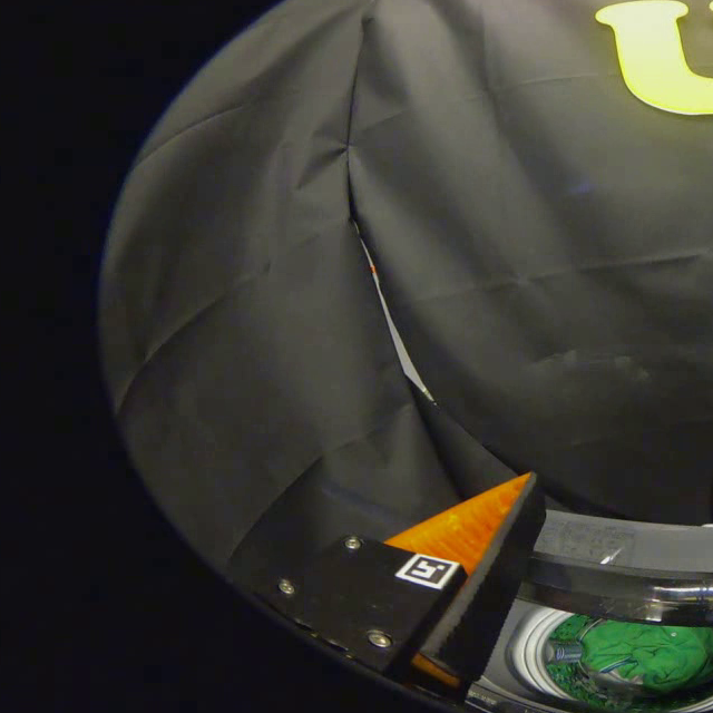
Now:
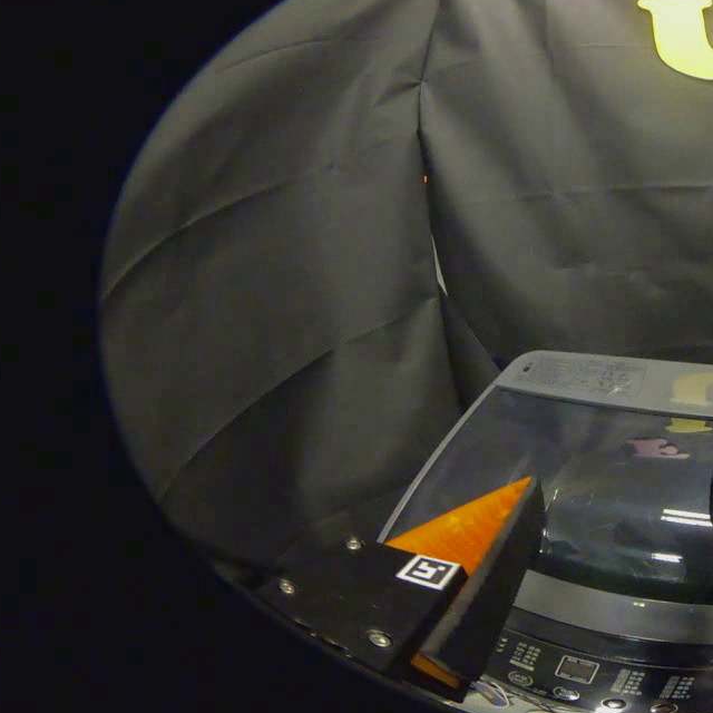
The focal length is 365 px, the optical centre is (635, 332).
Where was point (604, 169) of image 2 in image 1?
[572, 243]
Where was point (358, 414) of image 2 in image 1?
[362, 520]
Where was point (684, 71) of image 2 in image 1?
[660, 106]
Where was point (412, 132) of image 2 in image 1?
[346, 214]
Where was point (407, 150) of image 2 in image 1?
[344, 240]
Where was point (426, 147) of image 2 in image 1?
[365, 233]
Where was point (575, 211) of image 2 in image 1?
[544, 295]
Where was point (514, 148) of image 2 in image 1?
[464, 226]
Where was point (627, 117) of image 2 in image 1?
[593, 174]
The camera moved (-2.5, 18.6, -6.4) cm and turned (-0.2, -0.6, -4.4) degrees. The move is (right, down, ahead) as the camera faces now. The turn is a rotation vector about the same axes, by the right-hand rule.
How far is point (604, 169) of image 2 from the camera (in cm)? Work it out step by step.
Match in image 1: (572, 243)
Lens distortion: too large to triangulate
Depth ≈ 64.7 cm
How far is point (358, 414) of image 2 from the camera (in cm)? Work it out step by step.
Match in image 1: (362, 520)
Lens distortion: too large to triangulate
Depth ≈ 51.0 cm
